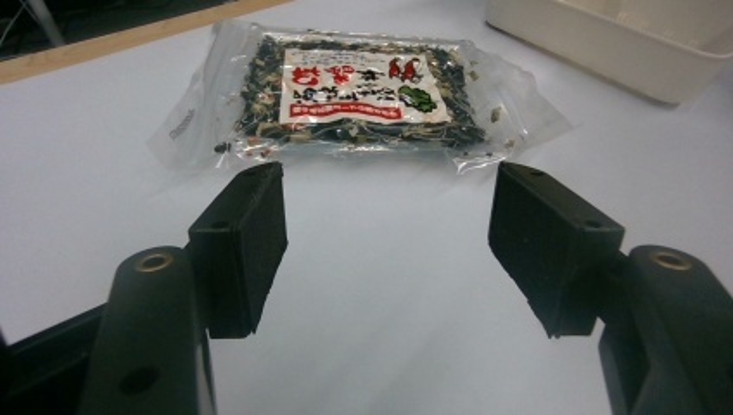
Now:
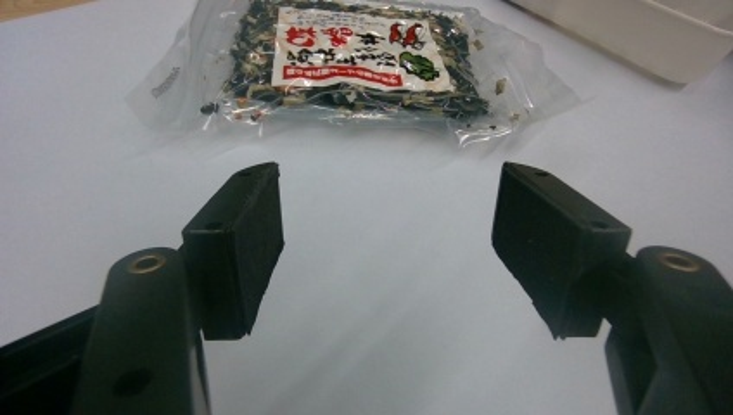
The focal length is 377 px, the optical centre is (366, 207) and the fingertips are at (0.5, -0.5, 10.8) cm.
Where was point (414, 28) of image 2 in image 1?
[411, 62]
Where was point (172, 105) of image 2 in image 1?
[188, 145]
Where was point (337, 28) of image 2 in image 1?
[340, 66]
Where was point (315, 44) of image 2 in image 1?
[319, 82]
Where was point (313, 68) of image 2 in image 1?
[318, 105]
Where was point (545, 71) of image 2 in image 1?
[538, 99]
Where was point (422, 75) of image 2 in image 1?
[420, 107]
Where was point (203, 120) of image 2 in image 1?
[216, 158]
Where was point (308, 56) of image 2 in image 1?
[313, 94]
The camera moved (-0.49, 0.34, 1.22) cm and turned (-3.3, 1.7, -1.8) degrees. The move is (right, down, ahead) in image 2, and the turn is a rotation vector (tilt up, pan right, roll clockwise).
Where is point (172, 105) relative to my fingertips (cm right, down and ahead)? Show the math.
In image 1: (188, 145)
Lens distortion: small, but the shift is too small to rely on once the turn is undone
Depth by eye ≈ 21.8 cm
Right of the camera = (x − centre x) × depth / focal length = (172 − 366) × 21.8 / 377 = -11.2 cm
Down from the camera = (y − centre y) × depth / focal length = (105 − 207) × 21.8 / 377 = -5.9 cm
From the fingertips = (right, down, depth) − fingertips = (-11.2, -5.9, 21.8) − (0.5, -0.5, 10.8) = (-11.7, -5.4, 11.0) cm
Between the fingers? no
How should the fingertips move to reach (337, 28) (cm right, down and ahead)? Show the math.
In image 1: (340, 66)
Lens distortion: small, but the shift is too small to rely on once the turn is undone
Depth by eye ≈ 27.8 cm
Right of the camera = (x − centre x) × depth / focal length = (337 − 366) × 27.8 / 377 = -2.1 cm
Down from the camera = (y − centre y) × depth / focal length = (28 − 207) × 27.8 / 377 = -13.2 cm
From the fingertips = (right, down, depth) − fingertips = (-2.1, -13.2, 27.8) − (0.5, -0.5, 10.8) = (-2.6, -12.7, 17.0) cm
Between the fingers? no
